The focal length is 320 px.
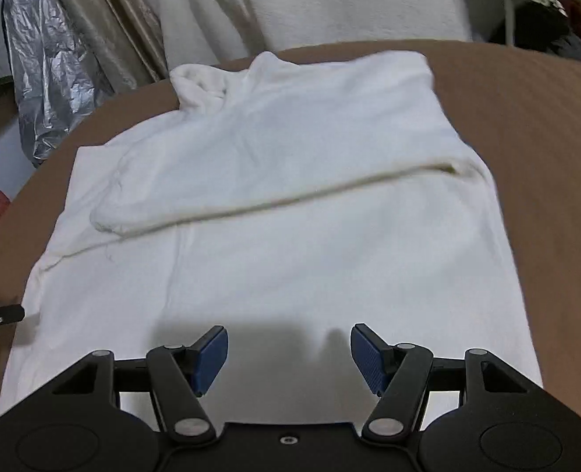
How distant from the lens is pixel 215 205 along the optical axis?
10.89 inches

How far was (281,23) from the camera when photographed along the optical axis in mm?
679

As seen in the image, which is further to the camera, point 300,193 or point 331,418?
point 300,193

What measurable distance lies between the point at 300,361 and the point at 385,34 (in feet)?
2.417

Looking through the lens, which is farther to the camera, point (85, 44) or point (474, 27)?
point (85, 44)

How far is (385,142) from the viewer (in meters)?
0.248

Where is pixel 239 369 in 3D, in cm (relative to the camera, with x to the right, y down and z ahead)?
(-3.2, 8.4, 19.3)

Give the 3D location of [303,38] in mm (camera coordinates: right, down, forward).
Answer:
(35, -481, 695)

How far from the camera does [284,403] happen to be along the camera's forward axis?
172 mm

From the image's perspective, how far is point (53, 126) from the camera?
89.8 cm

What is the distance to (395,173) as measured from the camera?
9.63 inches

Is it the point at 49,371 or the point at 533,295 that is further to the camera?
the point at 49,371

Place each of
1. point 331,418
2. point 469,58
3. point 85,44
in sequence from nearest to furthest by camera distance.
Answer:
point 331,418 < point 469,58 < point 85,44

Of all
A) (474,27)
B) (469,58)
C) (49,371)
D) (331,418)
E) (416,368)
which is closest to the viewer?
(416,368)

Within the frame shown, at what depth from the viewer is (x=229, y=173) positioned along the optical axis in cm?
29.0

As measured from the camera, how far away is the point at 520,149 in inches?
9.64

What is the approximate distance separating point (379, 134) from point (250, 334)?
184mm

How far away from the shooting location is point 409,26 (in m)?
0.602

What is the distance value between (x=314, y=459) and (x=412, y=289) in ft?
0.529

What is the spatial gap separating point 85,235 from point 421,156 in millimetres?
369

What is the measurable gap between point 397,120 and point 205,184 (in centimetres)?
17.9

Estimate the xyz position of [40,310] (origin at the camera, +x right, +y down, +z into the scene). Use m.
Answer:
(-0.293, 0.083, 0.297)

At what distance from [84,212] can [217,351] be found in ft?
1.192
